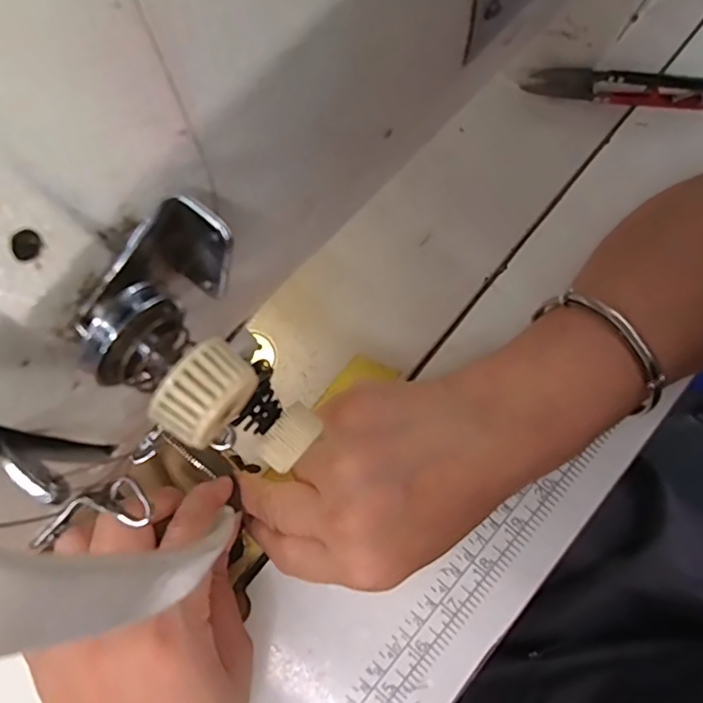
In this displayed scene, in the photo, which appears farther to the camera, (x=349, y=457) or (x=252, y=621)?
(x=252, y=621)

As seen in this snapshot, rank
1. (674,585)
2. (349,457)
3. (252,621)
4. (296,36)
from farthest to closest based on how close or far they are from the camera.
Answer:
1. (674,585)
2. (252,621)
3. (349,457)
4. (296,36)

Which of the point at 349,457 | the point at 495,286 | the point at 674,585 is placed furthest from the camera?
the point at 674,585

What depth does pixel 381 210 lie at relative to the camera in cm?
30.5

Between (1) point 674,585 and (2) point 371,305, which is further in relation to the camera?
(1) point 674,585

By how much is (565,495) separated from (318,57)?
10.10 inches

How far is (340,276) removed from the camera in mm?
299

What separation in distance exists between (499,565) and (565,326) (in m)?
0.124

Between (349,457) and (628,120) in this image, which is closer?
(349,457)

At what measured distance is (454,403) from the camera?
0.228m

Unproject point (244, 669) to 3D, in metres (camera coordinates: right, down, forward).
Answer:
(-0.044, 0.130, 0.224)

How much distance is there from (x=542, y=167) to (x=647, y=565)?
0.289m

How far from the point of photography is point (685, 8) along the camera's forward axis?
12.97 inches

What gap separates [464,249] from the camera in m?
0.307

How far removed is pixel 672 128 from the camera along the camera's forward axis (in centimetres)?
32.0

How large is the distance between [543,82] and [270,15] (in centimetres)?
27.5

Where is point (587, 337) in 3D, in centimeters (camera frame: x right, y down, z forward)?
(9.6, -0.6, 23.3)

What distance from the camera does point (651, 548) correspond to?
16.21 inches

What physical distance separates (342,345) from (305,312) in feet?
0.086

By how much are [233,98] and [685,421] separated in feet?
3.713

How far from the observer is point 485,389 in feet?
0.754

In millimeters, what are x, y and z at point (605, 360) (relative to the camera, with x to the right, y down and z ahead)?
(103, 4, 232)

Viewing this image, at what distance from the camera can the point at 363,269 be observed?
30.2 cm
